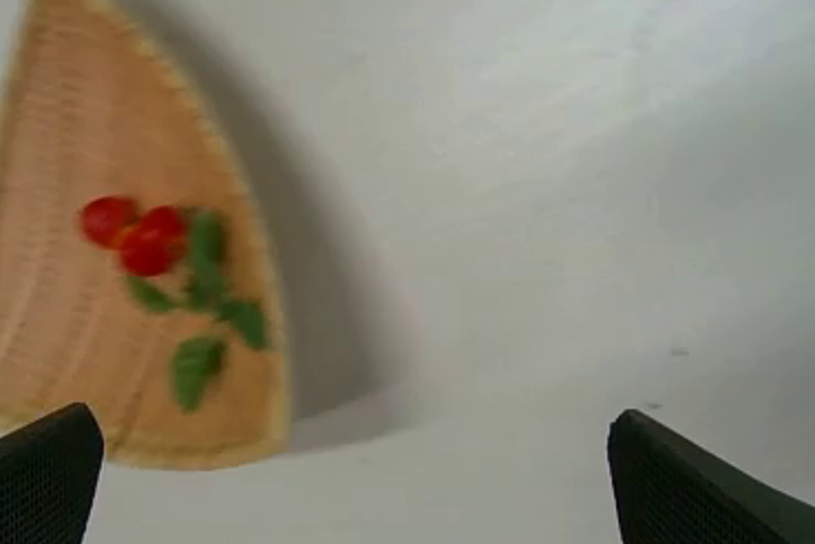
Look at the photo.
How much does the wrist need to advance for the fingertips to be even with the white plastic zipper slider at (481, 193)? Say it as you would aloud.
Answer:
not visible
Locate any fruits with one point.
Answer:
(140, 239)
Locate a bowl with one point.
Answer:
(60, 337)
